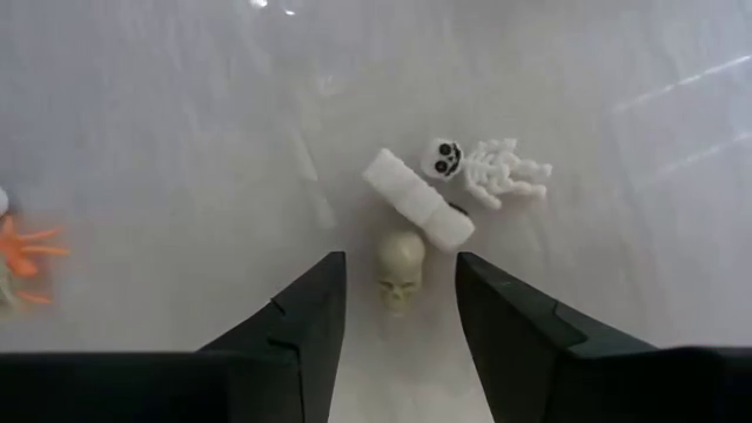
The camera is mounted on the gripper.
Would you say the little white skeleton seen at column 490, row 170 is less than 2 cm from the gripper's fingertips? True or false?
false

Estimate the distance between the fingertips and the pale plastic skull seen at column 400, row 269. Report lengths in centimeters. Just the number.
0.5

